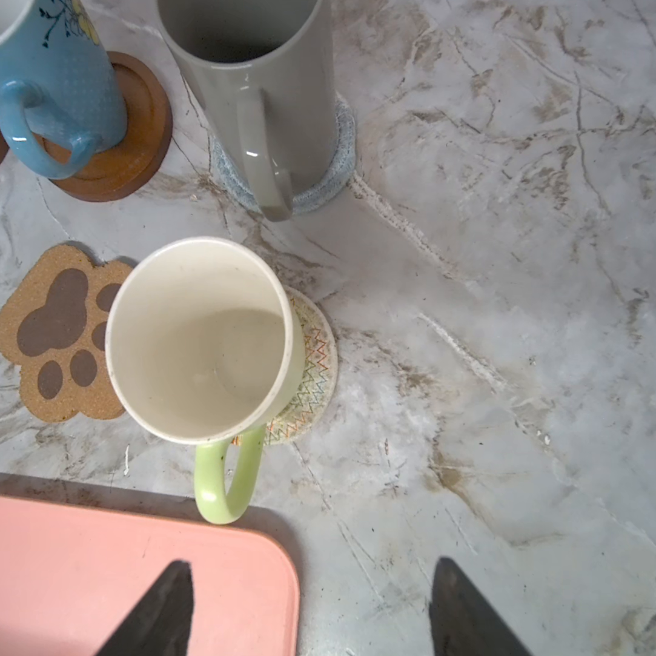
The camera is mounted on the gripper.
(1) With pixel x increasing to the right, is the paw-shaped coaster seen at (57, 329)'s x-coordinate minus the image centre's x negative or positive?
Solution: negative
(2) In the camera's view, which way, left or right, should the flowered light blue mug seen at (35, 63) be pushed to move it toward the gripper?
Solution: right
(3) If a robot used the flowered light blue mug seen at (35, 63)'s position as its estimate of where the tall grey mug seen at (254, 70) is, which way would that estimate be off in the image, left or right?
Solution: left
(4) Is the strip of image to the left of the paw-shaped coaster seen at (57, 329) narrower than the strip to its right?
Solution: yes
